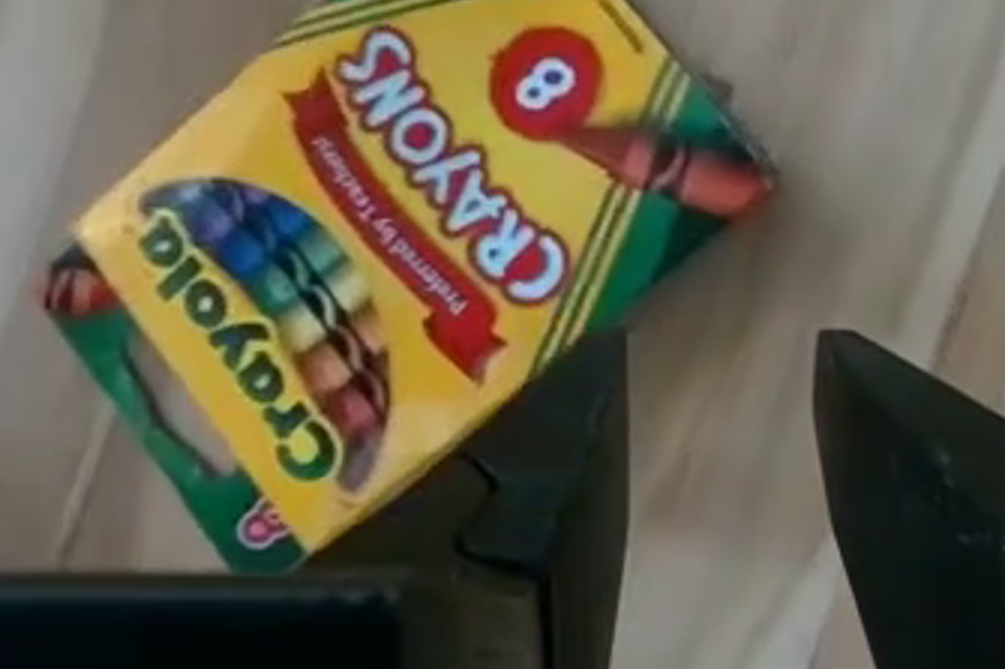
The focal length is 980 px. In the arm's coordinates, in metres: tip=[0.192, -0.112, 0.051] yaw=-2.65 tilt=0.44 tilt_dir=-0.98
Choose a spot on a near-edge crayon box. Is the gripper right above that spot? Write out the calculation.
Near-edge crayon box: pixel (469, 160)
Where the gripper would land: (701, 352)
Offset right in the image ≈ -0.037 m
Offset up in the image ≈ 0.030 m
Image right, in the arm's axes = (cos(yaw), sin(yaw)) = (cos(-2.65), sin(-2.65)) = (-0.882, -0.472)
Image up, in the arm's axes = (-sin(yaw), cos(yaw)) = (0.472, -0.882)
Move = offset right × image right + offset up × image up = -0.037 × (-0.882, -0.472) + 0.030 × (0.472, -0.882) = (0.047, -0.009) m
Goal = tip + move = (0.192, -0.112) + (0.047, -0.009) = (0.239, -0.121) m
Distance to move = √(0.047² + (-0.009)²) = 0.048 m
Lined up (within 0.02 m)? 0.048 ≥ 0.02, so no
